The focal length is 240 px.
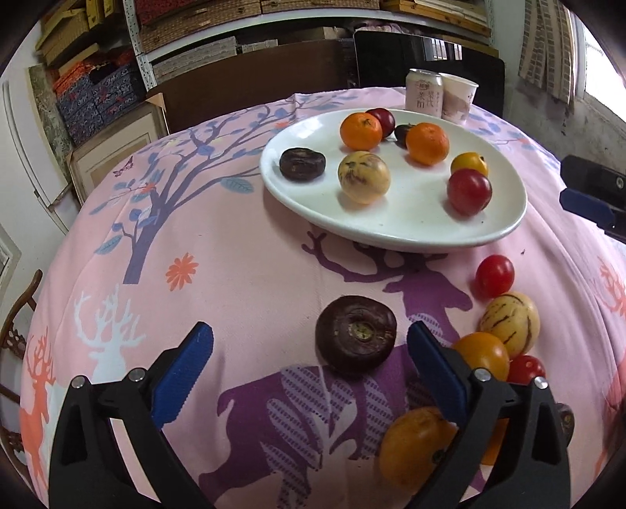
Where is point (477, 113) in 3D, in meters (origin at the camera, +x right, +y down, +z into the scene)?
(0.347, -0.298, 0.338)

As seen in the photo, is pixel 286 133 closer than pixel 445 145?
No

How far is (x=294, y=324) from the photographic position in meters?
0.137

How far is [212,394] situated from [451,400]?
119mm

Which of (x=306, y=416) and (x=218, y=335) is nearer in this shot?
(x=306, y=416)

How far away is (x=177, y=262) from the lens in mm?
179

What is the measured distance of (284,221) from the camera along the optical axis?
192mm

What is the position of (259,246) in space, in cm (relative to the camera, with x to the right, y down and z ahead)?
(-3.8, -0.8, 17.8)

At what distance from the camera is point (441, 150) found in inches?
7.66

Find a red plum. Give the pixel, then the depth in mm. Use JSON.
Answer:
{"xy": [468, 191], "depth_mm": 144}

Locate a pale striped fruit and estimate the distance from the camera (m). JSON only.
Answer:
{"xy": [364, 177], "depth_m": 0.160}

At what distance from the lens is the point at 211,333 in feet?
0.364

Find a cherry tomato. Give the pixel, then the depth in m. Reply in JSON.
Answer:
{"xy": [494, 275], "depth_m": 0.115}

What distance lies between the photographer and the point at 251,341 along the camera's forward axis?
0.132m

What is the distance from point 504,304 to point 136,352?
23.8 cm

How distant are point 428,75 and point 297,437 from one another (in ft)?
1.473

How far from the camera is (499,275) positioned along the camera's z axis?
0.370 ft

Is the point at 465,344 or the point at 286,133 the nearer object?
the point at 465,344

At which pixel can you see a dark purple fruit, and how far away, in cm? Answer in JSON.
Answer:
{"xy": [356, 339], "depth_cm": 10.7}

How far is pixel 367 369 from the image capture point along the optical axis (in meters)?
0.105

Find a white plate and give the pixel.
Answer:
(411, 231)

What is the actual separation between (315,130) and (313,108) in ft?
0.547
